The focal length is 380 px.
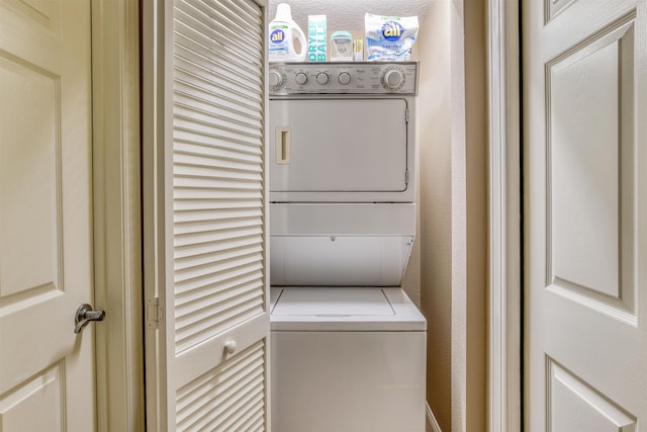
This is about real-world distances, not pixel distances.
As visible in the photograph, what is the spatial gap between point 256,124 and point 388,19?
1.06 metres

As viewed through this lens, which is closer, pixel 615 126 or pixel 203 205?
pixel 615 126

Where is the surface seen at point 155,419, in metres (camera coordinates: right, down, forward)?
(-0.50, 0.61, 1.12)

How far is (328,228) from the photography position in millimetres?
1970

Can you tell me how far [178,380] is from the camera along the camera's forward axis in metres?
1.17

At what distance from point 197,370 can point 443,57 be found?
1.86 metres

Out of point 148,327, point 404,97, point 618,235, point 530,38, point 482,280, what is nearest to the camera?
point 618,235

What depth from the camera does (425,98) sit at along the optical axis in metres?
2.38

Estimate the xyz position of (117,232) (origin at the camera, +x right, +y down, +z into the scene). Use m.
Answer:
(-0.60, 0.05, 1.10)

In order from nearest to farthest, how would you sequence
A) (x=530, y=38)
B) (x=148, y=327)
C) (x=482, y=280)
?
(x=148, y=327) → (x=530, y=38) → (x=482, y=280)

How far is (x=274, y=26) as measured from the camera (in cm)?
204

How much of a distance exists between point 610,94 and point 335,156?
120cm

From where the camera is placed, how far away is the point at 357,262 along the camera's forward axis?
7.17 ft

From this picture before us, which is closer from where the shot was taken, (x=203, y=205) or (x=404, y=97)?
(x=203, y=205)

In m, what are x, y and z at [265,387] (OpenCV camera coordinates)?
(-0.26, 0.76, 1.66)

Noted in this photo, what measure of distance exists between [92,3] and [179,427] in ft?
4.27

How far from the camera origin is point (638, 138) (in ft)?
2.89

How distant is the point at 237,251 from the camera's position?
4.85ft

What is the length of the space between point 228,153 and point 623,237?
4.07 ft

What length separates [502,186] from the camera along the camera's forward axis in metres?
1.44

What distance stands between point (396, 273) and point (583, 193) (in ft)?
4.15

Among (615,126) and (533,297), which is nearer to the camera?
(615,126)

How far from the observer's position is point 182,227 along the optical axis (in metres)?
1.21
